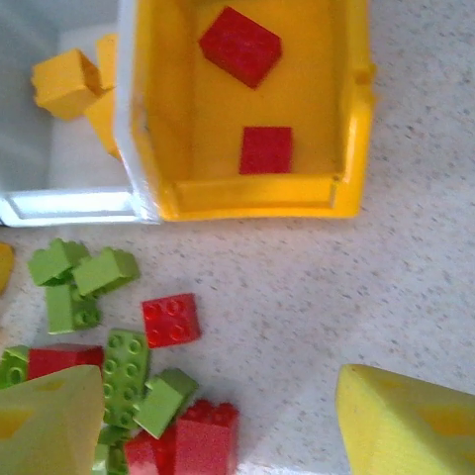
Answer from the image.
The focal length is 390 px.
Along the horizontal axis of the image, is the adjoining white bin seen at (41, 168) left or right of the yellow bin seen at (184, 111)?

left

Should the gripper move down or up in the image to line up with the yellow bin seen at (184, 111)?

up

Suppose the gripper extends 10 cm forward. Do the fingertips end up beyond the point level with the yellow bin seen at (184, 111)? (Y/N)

N

